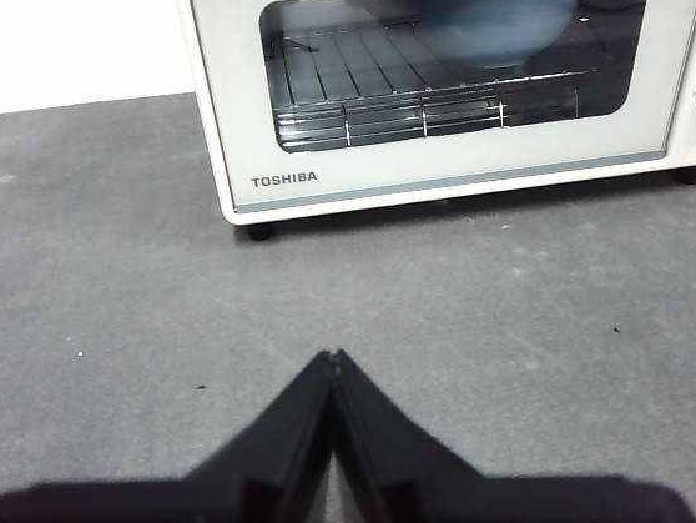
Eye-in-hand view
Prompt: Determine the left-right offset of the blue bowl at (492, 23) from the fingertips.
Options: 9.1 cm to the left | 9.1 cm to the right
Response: 9.1 cm to the right

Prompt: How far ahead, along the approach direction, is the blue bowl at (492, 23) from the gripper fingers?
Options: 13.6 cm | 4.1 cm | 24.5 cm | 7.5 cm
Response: 24.5 cm

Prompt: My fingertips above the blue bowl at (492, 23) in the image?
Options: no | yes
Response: no

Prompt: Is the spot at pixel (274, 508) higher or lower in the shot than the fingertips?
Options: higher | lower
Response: lower

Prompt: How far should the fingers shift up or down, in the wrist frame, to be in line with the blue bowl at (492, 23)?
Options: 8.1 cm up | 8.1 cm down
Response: 8.1 cm up

